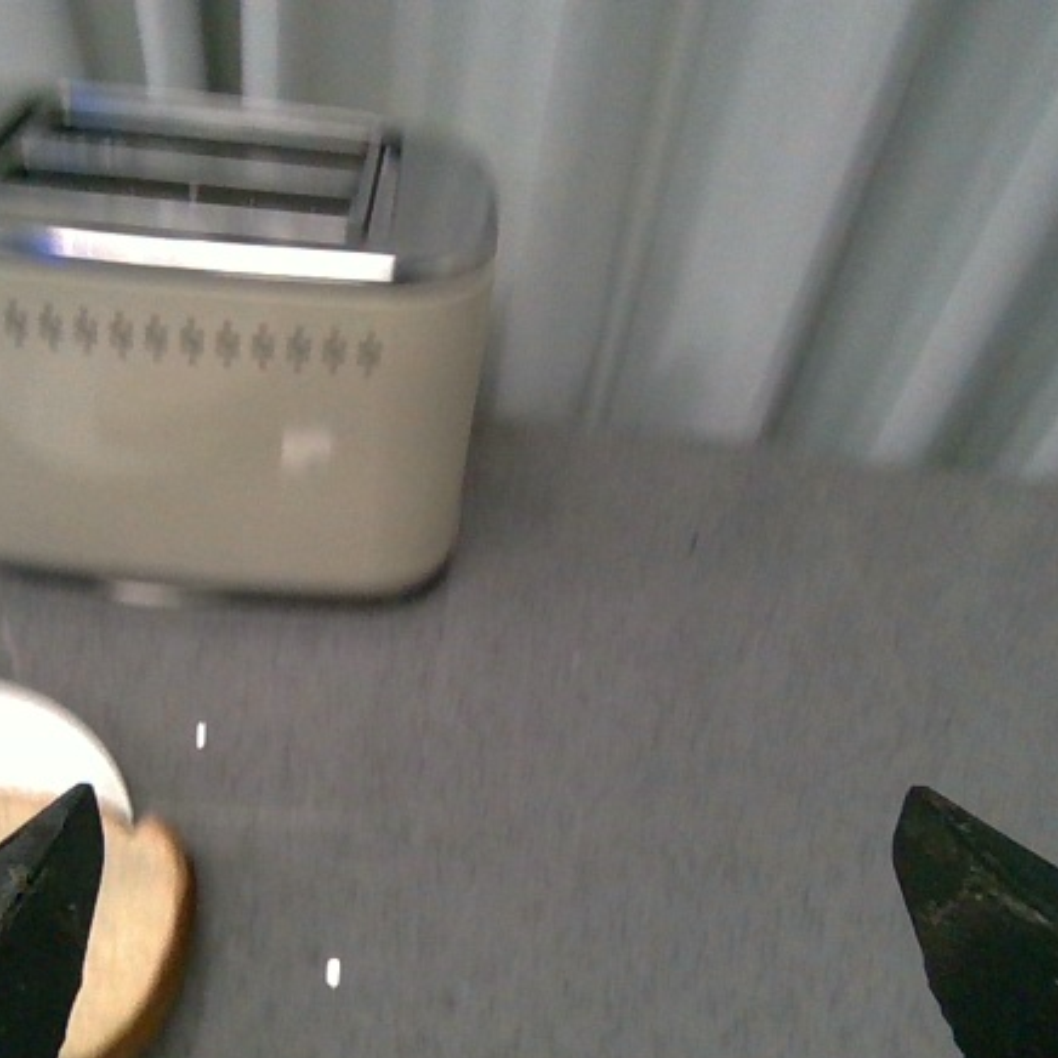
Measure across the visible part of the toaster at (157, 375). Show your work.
True size ~ 22.1 cm
Edge pixels: (137, 579), (185, 96)
Size in pixels = sqrt((185 - 137)**2 + (579 - 96)**2) = 485 px
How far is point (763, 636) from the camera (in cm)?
47.8
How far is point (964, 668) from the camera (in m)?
0.47
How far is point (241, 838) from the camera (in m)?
0.38
